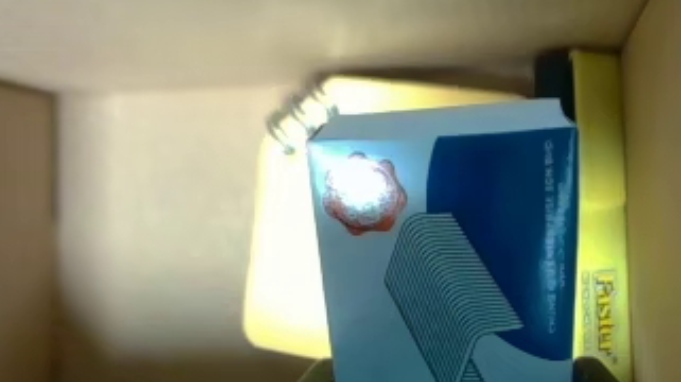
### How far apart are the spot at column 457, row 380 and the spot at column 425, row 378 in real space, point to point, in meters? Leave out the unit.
0.004

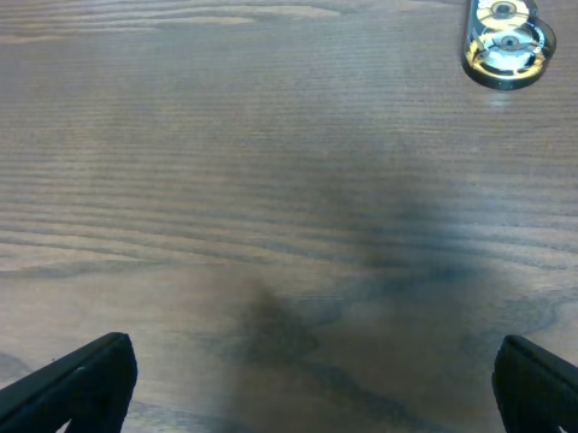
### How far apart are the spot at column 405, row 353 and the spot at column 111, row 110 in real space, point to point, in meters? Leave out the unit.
0.231

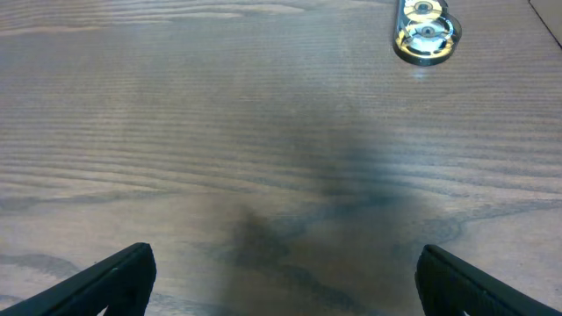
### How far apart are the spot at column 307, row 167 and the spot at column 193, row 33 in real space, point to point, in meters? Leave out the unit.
0.181

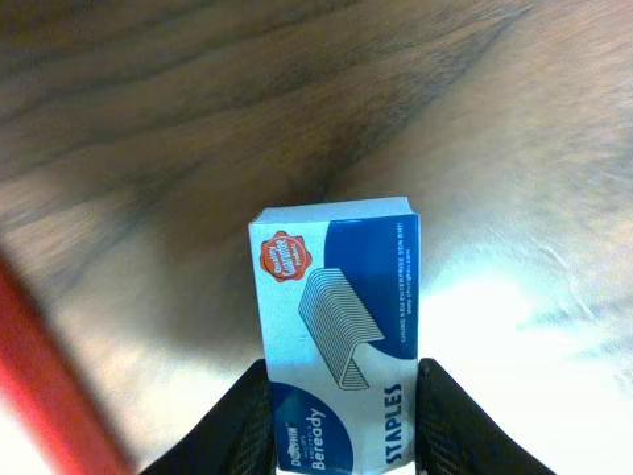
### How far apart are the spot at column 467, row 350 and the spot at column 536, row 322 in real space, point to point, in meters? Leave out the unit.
0.019

